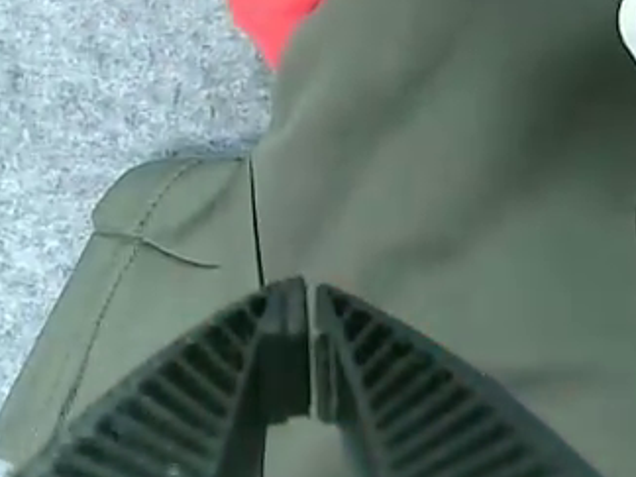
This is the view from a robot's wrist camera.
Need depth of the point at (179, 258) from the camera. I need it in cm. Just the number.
24.1
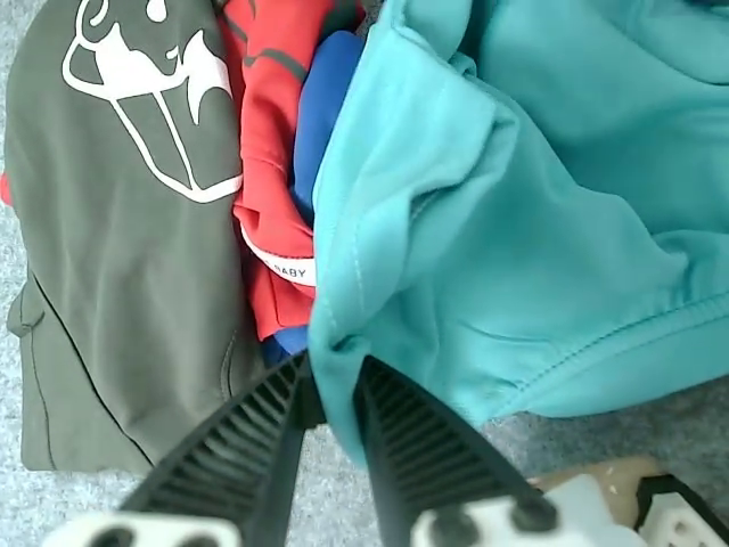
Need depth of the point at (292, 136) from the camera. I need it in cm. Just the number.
17.3
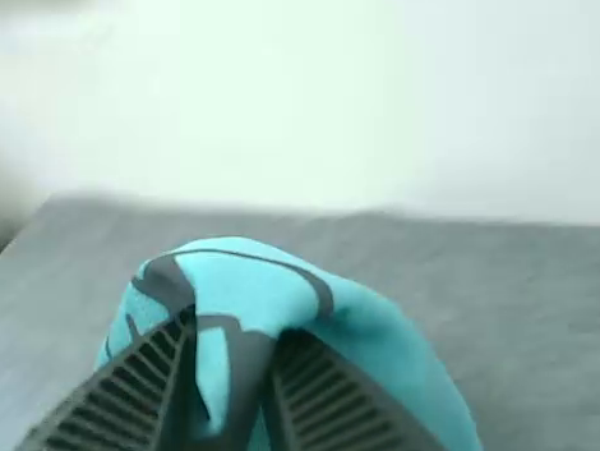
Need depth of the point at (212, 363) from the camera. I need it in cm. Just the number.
11.5
